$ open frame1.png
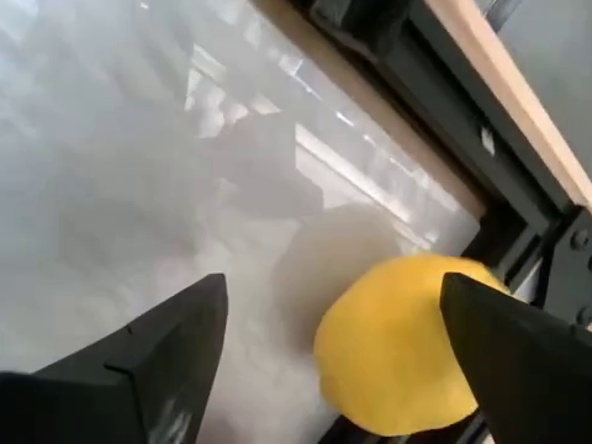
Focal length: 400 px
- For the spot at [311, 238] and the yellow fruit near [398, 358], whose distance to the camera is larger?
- the spot at [311, 238]
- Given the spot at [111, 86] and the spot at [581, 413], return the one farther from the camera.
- the spot at [111, 86]
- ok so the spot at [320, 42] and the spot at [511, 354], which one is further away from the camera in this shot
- the spot at [320, 42]
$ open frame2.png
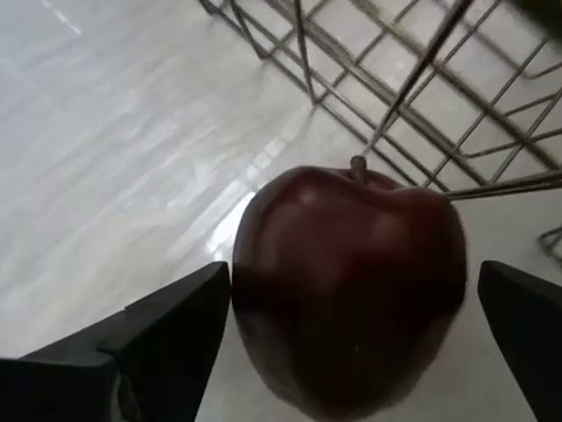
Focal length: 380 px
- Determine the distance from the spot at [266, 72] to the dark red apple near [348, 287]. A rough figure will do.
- approximately 114 mm
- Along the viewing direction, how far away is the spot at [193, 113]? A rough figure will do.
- approximately 164 mm
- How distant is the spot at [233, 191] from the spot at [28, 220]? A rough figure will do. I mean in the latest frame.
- approximately 79 mm
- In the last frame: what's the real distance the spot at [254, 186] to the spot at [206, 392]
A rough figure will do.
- approximately 82 mm
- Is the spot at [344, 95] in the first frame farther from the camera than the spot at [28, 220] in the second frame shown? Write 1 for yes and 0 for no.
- 0
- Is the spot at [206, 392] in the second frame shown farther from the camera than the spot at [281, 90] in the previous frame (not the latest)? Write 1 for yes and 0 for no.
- 1
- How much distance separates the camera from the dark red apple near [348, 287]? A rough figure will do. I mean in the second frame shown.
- approximately 89 mm
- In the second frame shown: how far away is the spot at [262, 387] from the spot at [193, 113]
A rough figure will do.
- approximately 114 mm
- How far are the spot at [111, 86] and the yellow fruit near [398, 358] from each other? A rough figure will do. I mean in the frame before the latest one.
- approximately 107 mm
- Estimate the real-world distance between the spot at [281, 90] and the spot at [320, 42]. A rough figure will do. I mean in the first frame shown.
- approximately 18 mm
